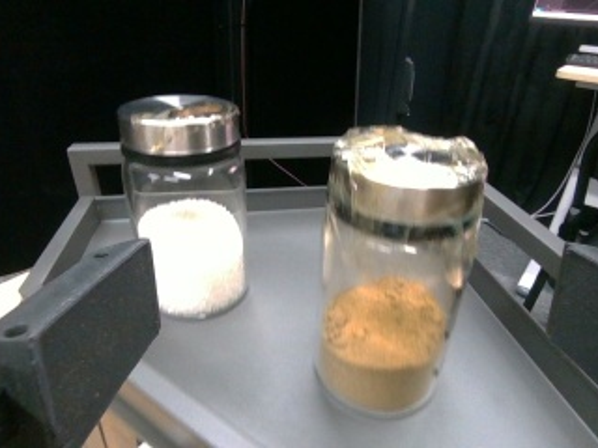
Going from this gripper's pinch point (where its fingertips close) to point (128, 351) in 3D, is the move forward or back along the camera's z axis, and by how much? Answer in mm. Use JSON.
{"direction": "back", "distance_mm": 30}

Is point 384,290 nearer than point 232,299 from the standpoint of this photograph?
Yes

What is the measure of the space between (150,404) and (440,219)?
0.417 feet

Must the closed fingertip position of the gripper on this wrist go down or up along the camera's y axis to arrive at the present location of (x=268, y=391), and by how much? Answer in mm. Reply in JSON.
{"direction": "down", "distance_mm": 70}

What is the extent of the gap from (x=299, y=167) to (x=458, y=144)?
53.91 inches

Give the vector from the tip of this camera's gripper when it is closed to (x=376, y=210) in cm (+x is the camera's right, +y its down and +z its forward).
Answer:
(1.2, -1.1, 1.8)

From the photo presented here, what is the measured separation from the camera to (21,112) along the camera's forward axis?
98.1 cm

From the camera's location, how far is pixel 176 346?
20.9cm

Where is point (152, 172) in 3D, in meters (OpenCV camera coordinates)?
(-0.065, -0.023, 0.183)

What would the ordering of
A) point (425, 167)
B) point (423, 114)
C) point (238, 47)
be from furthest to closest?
point (423, 114), point (238, 47), point (425, 167)

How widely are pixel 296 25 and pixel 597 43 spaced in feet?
4.288

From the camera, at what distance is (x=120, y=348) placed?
0.259 feet

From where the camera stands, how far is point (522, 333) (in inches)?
8.14

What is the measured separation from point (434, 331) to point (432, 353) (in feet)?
0.042

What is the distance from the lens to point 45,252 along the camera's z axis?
0.239 metres

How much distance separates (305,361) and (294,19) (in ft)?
4.017

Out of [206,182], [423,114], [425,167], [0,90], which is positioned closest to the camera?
[425,167]

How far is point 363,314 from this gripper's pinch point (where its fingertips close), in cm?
5.0

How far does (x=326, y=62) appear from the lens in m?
1.263

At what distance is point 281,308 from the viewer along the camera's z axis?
0.767ft

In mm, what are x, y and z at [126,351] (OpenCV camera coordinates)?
(-34, 25, 81)

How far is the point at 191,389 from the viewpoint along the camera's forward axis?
18.8cm

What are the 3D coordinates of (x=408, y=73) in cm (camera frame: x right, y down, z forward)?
(44.7, -61.4, 163.8)

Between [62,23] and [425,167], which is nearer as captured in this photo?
[425,167]

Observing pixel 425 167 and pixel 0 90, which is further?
pixel 0 90

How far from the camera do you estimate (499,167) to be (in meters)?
2.076

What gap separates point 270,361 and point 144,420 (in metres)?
0.062
